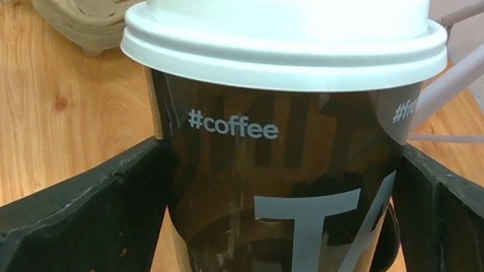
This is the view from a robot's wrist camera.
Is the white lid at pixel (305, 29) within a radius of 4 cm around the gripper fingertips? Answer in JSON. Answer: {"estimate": false}
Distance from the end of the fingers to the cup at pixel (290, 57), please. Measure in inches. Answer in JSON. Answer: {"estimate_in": 2.6}
